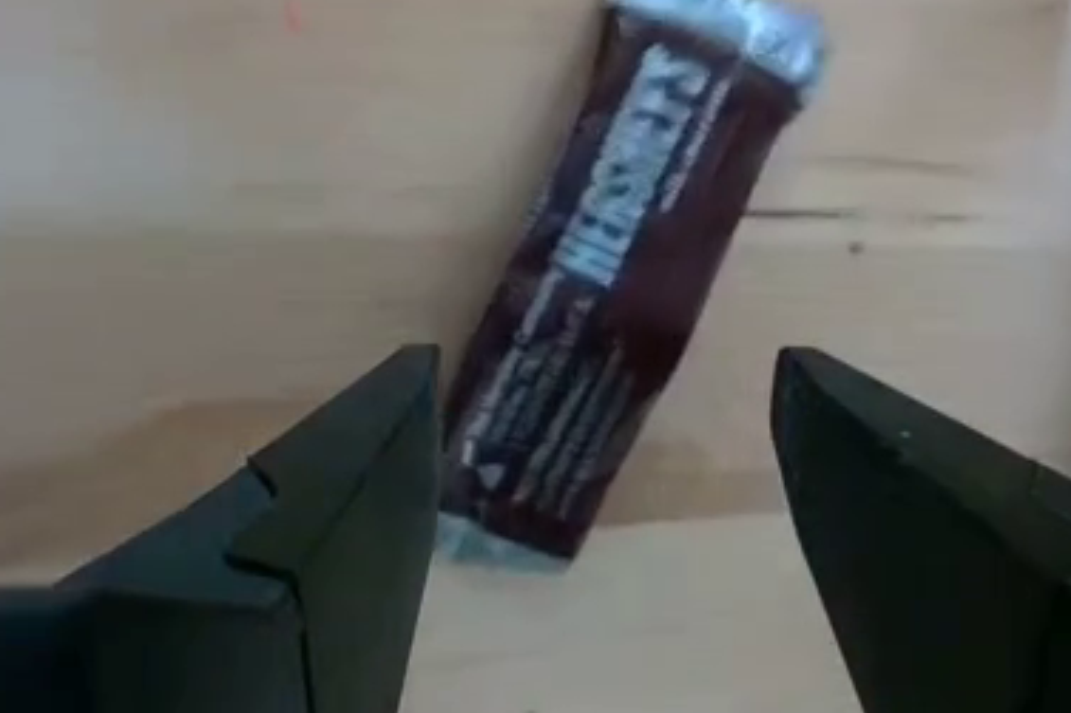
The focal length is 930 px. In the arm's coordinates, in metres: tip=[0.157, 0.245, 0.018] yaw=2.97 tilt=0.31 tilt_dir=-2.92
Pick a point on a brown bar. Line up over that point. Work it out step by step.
Brown bar: pixel (609, 319)
Going straight down, the gripper lands at: (582, 346)
Error right in the image ~ 0.003 m
Error up in the image ~ 0.004 m
Image right, in the arm's axes = (cos(yaw), sin(yaw)) = (cos(2.97), sin(2.97)) = (-0.985, 0.171)
Image up, in the arm's axes = (-sin(yaw), cos(yaw)) = (-0.171, -0.985)
Move = error right * image right + error up * image up = 0.003 * (-0.985, 0.171) + 0.004 * (-0.171, -0.985) = (-0.004, -0.003) m
New position = tip + move = (0.157, 0.245) + (-0.004, -0.003) = (0.153, 0.242) m
Distance to move = sqrt((-0.004)**2 + (-0.003)**2) = 0.005 m
Lined up before moving (within 0.02 m)? 0.005 < 0.02, so yes
